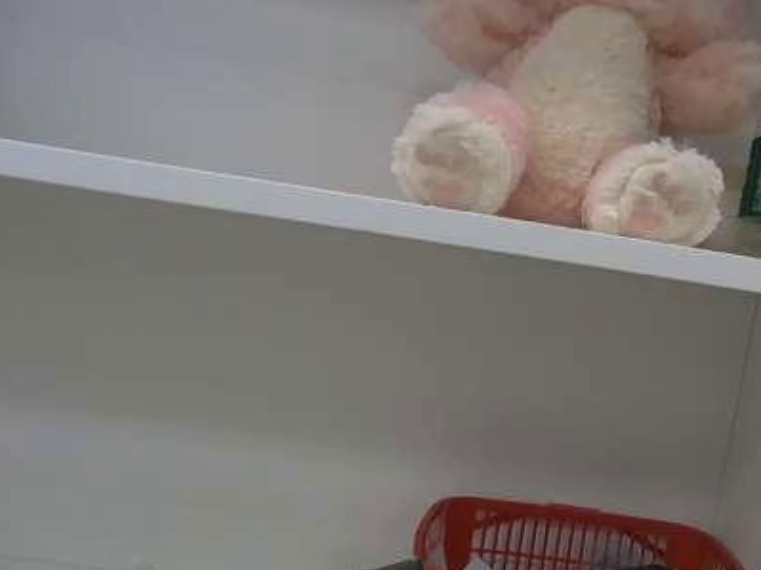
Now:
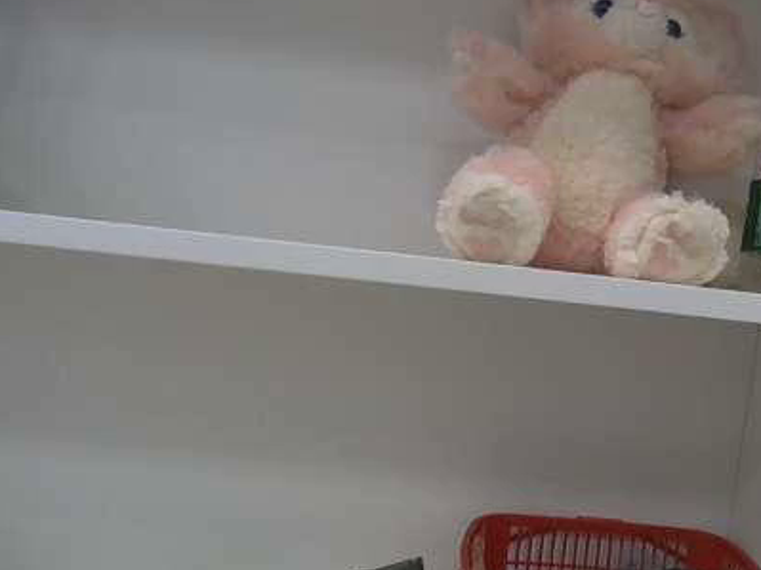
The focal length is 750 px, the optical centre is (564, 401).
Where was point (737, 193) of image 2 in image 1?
[737, 152]
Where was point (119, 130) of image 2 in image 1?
[61, 57]
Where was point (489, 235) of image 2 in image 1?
[449, 177]
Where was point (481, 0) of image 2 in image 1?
out of view
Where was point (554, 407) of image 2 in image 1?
[529, 383]
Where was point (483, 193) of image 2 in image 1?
[443, 128]
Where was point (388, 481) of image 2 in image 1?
[346, 456]
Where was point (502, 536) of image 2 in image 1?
[466, 522]
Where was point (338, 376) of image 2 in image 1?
[295, 340]
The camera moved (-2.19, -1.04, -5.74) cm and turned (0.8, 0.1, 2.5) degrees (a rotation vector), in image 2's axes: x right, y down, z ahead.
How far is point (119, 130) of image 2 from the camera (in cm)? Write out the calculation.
Same point in image 1: (61, 57)
Lens distortion: small
With the camera's turn undone = (61, 57) rotated by (-0.8, -0.1, -2.5) degrees = (48, 91)
Parallax in x = 48 - 119 = -71 px
Pixels from centre = 48 - 564 = -516 px
Depth = (focal length * move right - pixels from centre * move ahead) / parallax = (750 * (-2.19) - (-516) * (-5.74)) / (-71) = (-1642.5 - 2961.84) / (-71) = -4604.34 / (-71) = 64.8 cm
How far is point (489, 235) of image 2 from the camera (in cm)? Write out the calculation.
Same point in image 1: (449, 177)
Lens distortion: small
With the camera's turn undone = (449, 177) rotated by (-0.8, -0.1, -2.5) degrees = (439, 194)
Parallax in x = 439 - 489 = -50 px
Pixels from centre = 439 - 564 = -125 px
Depth = (focal length * move right - pixels from centre * move ahead) / parallax = (750 * (-2.19) - (-125) * (-5.74)) / (-50) = (-1642.5 - 717.5) / (-50) = -2360 / (-50) = 47.2 cm
